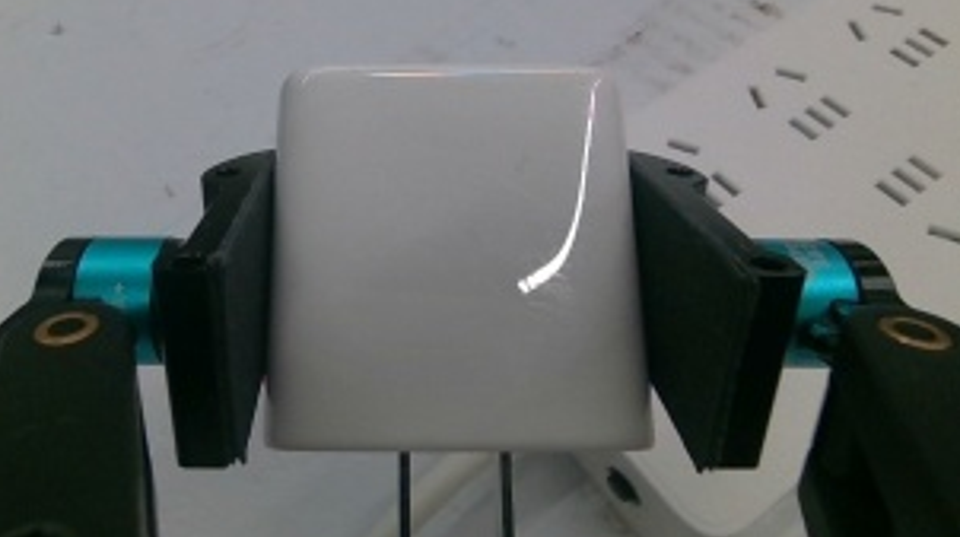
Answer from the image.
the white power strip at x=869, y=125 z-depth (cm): 17.8
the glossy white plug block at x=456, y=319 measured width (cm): 4.2
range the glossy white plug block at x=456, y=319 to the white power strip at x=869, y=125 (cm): 15.7
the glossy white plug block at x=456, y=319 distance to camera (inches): 3.1
